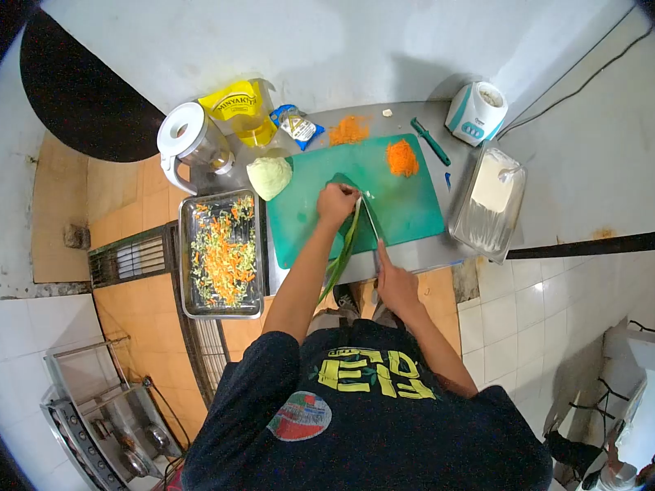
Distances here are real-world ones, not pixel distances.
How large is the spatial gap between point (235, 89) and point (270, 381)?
21.64 inches

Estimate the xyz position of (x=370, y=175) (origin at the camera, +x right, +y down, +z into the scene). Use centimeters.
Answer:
(11.2, -18.6, 63.9)

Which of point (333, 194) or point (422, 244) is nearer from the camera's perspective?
point (333, 194)

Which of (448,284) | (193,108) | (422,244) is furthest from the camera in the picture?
(422,244)

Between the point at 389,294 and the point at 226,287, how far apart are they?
0.43m

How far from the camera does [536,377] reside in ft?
4.30

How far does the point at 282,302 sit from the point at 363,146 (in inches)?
18.65

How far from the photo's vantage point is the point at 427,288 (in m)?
1.40

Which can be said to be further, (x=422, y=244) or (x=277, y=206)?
(x=422, y=244)

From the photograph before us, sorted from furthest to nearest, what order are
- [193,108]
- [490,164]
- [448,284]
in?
[448,284], [490,164], [193,108]

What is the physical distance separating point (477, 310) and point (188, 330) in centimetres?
187.9

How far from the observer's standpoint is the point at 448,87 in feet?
1.87

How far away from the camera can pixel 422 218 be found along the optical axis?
0.63 meters

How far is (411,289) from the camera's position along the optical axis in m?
0.51

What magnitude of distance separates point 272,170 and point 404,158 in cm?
34.9

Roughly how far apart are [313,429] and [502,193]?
0.75m

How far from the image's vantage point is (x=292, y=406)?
0.23 m

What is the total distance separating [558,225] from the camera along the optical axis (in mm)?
673

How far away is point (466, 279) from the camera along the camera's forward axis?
1311 millimetres

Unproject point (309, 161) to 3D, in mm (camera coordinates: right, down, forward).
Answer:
(-51, -228, 654)

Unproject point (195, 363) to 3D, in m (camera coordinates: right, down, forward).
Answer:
(-0.916, 0.802, 1.409)

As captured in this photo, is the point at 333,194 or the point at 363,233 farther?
the point at 363,233

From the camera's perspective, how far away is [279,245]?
0.64 metres
